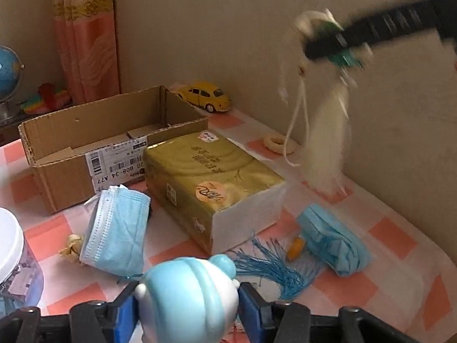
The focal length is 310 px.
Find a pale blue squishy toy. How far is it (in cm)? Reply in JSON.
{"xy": [186, 296], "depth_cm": 11.6}
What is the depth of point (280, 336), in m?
0.08
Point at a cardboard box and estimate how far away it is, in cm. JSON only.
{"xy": [61, 144], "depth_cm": 42.5}
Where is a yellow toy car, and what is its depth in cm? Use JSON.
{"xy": [204, 95], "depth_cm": 54.1}
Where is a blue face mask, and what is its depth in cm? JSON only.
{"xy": [116, 229], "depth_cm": 27.1}
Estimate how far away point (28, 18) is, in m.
0.92
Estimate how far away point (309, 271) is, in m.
0.29
